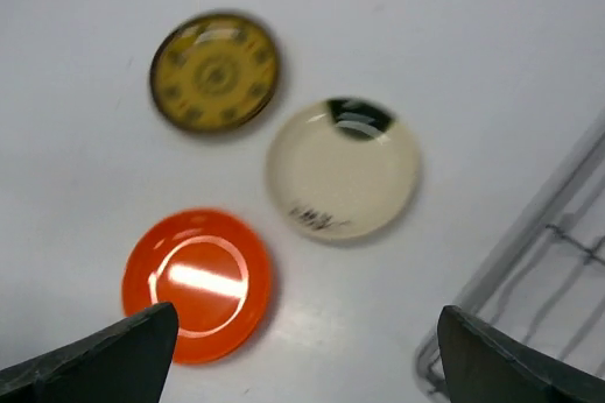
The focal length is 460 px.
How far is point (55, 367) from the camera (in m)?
0.09
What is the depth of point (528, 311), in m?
0.41
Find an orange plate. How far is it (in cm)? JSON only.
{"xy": [202, 261], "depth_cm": 46.8}
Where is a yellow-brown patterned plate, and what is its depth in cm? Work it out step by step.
Pixel: (215, 68)
Endpoints: (150, 72), (279, 72)
Apparent span = 279 - 150 = 129 px
True span ≈ 15.3 cm
Distance from the camera = focal length * true span / apparent span = 460 * 15.3 / 129 = 54.6 cm
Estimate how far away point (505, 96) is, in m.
0.48
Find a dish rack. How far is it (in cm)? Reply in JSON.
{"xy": [583, 283], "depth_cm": 41.2}
